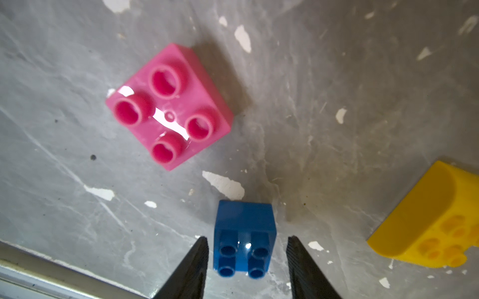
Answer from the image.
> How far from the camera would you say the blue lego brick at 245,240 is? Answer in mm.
89mm
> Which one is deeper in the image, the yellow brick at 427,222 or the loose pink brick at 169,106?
the yellow brick
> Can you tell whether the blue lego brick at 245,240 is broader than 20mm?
yes
